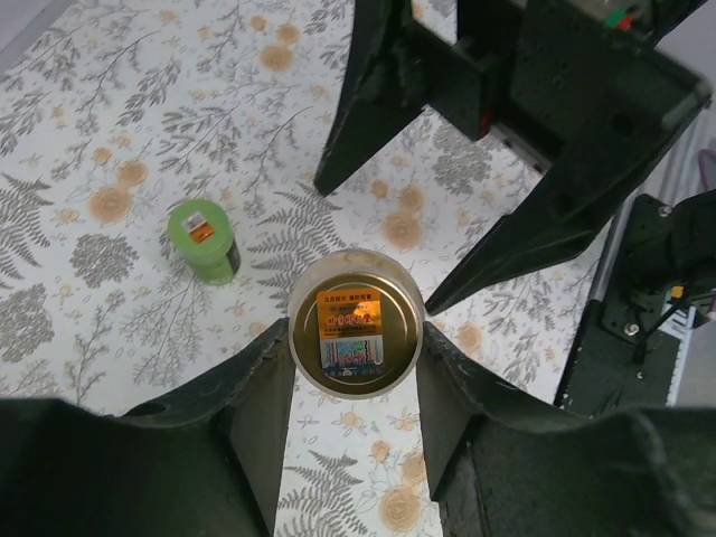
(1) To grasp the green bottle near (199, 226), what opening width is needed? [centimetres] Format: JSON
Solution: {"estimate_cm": 4.4}
